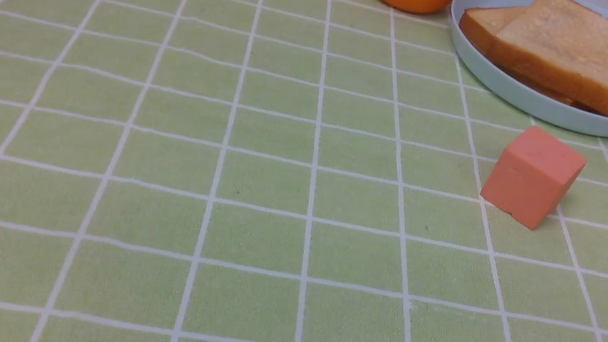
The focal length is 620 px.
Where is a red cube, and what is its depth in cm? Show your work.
Location: (533, 177)
Edge pixels: (507, 213), (556, 140)
Size in the image = sqrt((556 - 507)^2 + (213 - 140)^2) = 88 px
Physical size: about 4.5 cm
Distance from the camera = focal length * physical size / size in the image = 620 * 4.5 / 88 = 31.7 cm
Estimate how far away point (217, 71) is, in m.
0.361
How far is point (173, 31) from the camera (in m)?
0.379
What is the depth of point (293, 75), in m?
0.377
